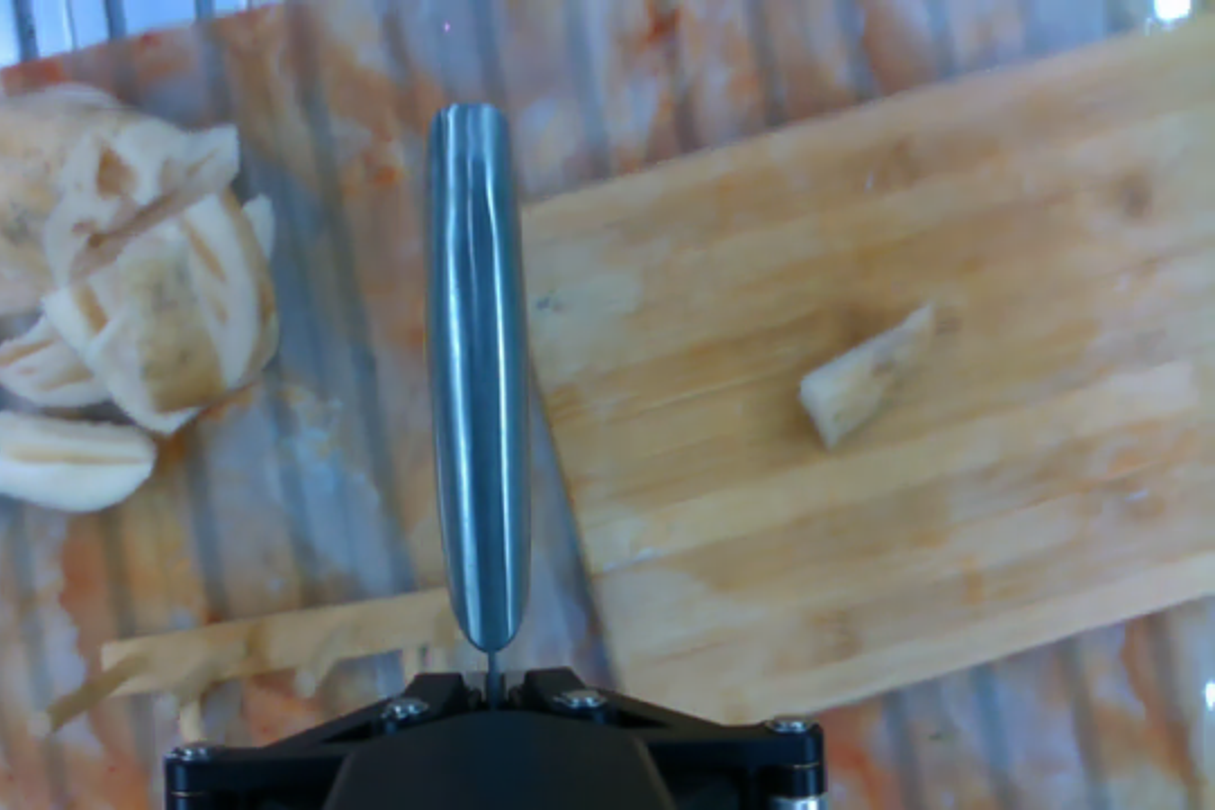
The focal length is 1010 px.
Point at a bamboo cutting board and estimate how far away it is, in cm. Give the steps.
Location: (817, 574)
Edges: (852, 113), (994, 655)
Apparent size = sqrt((994 - 852)^2 + (655 - 113)^2) = 560 px
True size ≈ 23.8 cm
Distance = focal length * true size / apparent size = 1010 * 23.8 / 560 = 42.9 cm
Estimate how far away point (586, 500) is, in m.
0.43
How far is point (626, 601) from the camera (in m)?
0.43
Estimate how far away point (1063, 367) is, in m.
0.43
